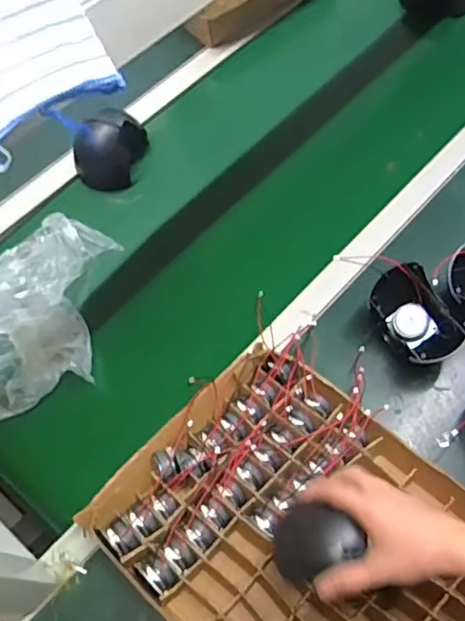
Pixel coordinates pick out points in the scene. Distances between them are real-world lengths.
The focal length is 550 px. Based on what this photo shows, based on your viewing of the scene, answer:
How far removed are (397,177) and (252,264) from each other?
26.5cm

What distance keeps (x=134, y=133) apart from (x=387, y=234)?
43.2cm

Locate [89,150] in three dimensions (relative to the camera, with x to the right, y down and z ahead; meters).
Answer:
(-0.208, -0.230, 0.900)

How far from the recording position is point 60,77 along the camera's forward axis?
0.932 feet

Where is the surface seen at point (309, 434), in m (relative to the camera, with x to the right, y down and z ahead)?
(0.092, 0.148, 0.629)

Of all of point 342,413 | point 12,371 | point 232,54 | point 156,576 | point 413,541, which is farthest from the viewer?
point 232,54

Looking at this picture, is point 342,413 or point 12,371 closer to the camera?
point 342,413

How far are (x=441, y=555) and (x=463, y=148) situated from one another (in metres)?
0.699

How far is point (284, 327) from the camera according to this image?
0.759 m

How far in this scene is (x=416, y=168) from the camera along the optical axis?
2.952ft

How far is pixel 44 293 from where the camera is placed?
0.802 metres

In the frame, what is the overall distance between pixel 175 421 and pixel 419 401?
31.4cm

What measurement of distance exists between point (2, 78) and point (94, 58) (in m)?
0.044

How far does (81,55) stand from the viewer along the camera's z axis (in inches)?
11.32

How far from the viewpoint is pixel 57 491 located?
0.753 m

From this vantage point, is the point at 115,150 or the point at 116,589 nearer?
the point at 116,589

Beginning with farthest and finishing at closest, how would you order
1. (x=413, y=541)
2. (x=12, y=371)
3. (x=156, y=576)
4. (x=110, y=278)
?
1. (x=110, y=278)
2. (x=12, y=371)
3. (x=156, y=576)
4. (x=413, y=541)

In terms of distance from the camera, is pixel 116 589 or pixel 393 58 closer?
pixel 116 589

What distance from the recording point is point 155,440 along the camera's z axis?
64.4 centimetres

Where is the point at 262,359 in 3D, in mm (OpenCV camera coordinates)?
(40, 66, 688)

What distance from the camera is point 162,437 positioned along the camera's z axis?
64.6 cm

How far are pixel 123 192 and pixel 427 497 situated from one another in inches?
25.89

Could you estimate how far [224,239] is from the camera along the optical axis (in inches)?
36.07
